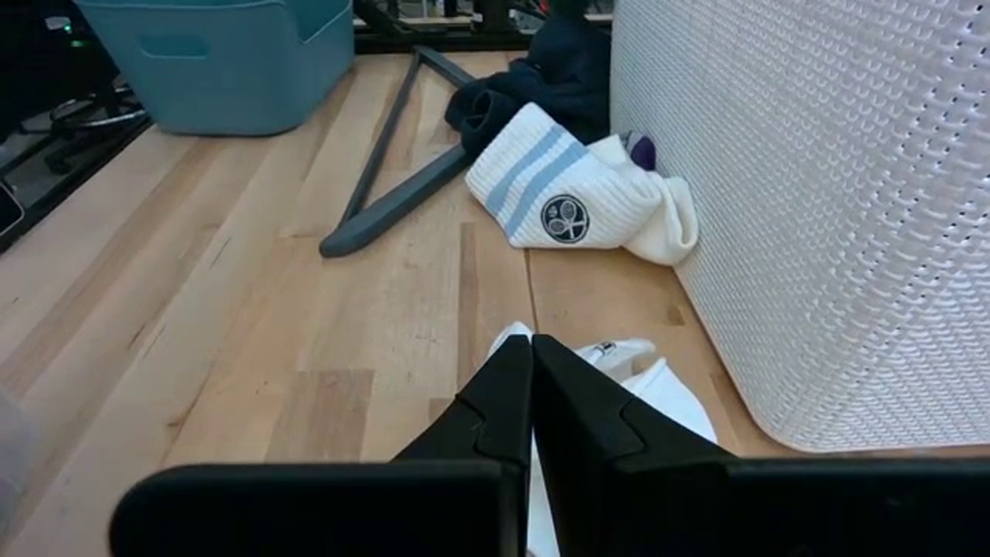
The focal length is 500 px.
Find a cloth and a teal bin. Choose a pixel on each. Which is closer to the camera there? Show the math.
Cloth: at (568, 195), depth ≈ 32.3 cm
Teal bin: at (232, 67), depth ≈ 43.5 cm
Comparison: 32.3 < 43.5
Closer to the camera: cloth
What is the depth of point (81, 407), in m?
0.253
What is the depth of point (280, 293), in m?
0.319
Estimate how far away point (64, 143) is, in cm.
259.9
